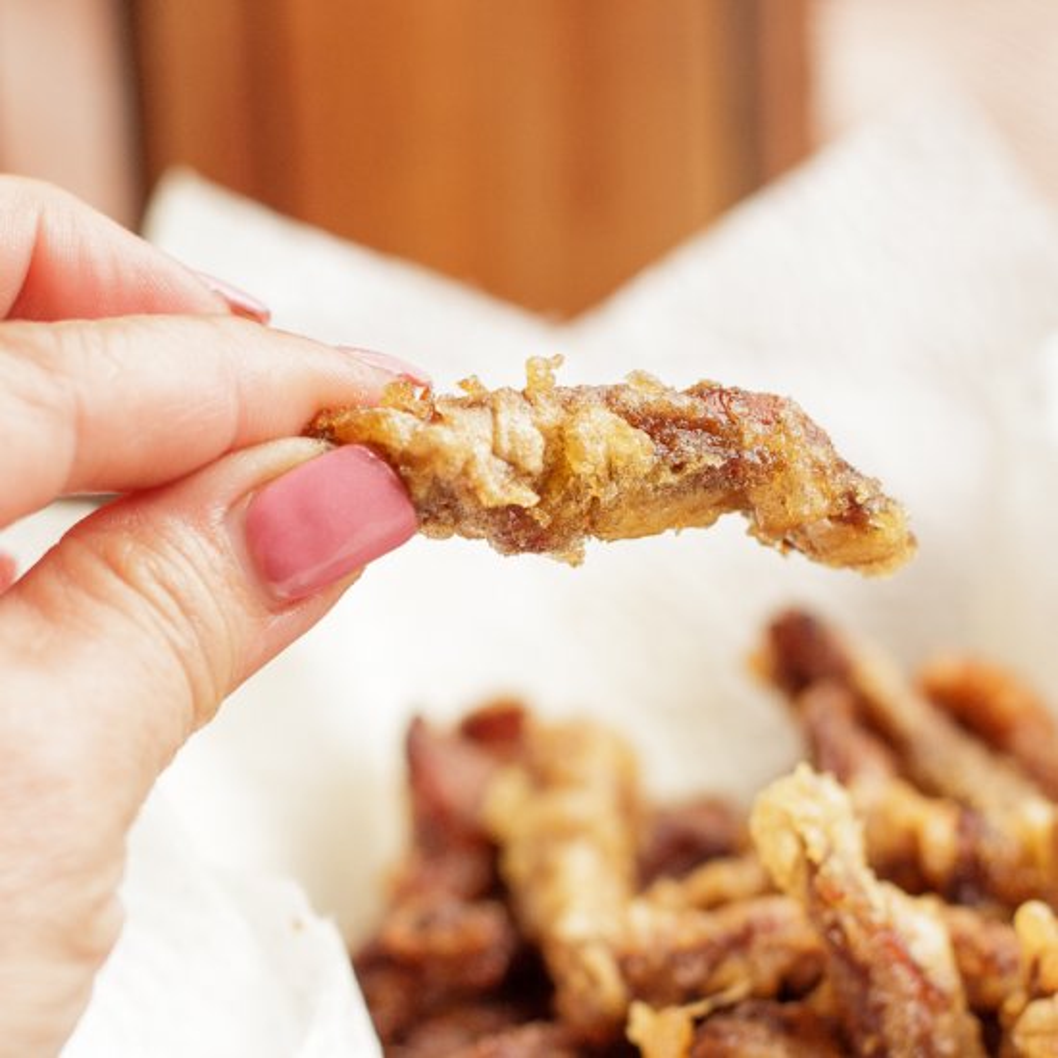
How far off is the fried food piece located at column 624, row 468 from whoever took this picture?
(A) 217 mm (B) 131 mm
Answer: A
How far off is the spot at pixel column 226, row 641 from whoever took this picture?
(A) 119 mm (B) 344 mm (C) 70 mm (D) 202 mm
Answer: D
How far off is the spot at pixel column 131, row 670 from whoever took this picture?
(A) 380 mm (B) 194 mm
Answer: B
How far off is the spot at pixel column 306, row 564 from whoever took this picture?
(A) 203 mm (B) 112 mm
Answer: A
